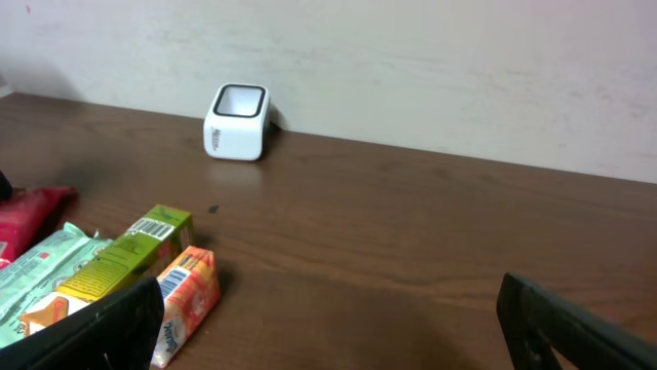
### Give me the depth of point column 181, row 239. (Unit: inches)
11.5 inches.

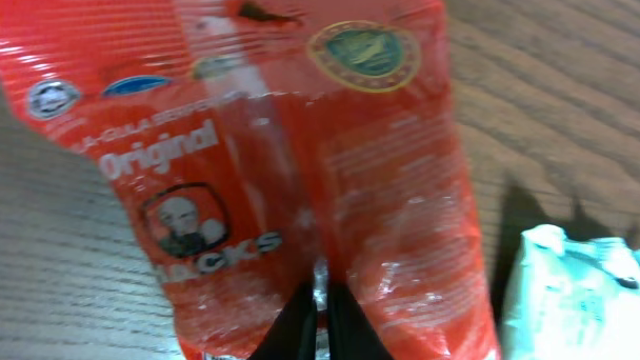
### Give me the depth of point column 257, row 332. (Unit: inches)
3.5 inches.

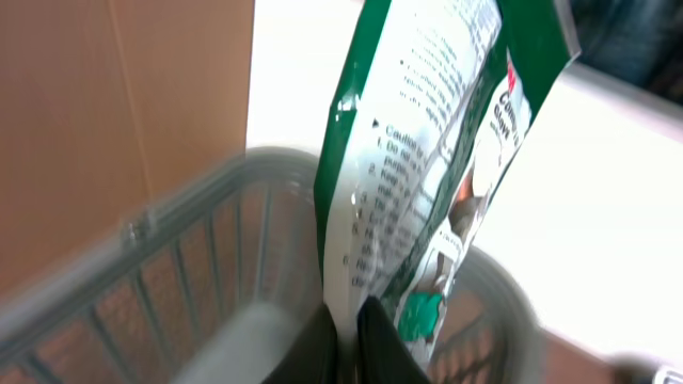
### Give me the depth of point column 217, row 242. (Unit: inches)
13.3 inches.

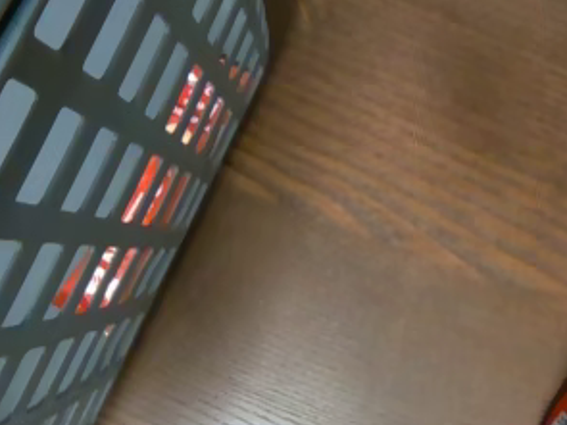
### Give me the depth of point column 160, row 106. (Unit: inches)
8.9 inches.

